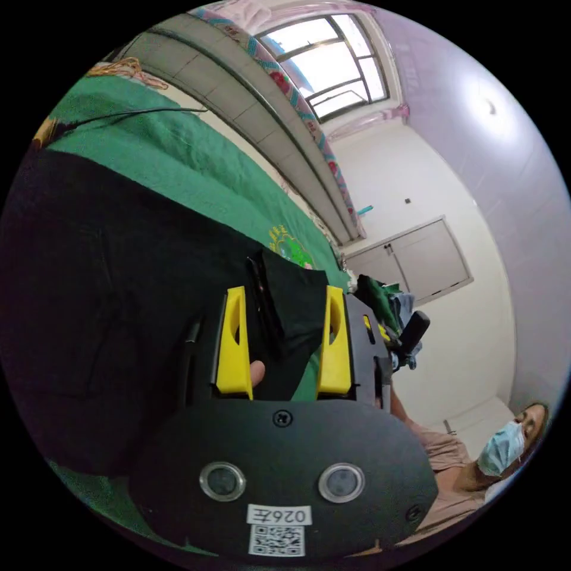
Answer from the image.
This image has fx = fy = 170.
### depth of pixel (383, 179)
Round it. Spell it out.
Two hundred ten centimetres

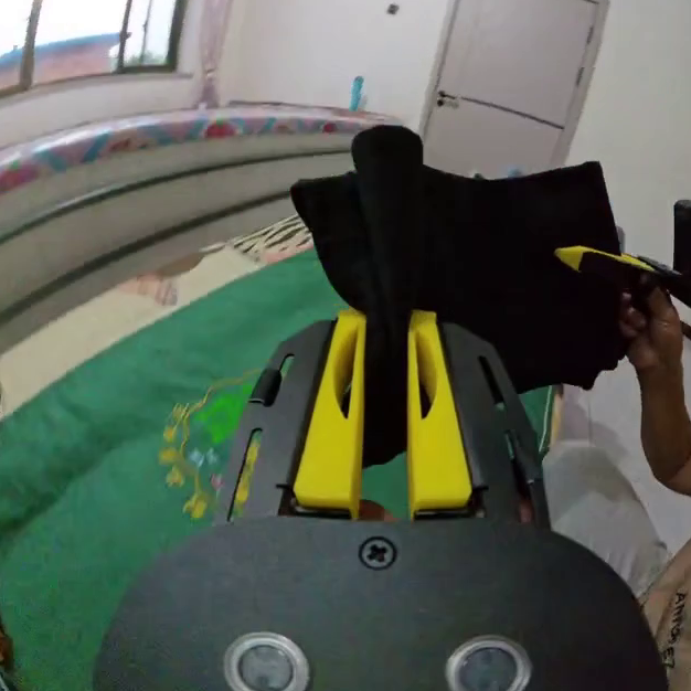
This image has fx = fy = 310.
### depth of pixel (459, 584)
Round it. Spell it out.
Four centimetres

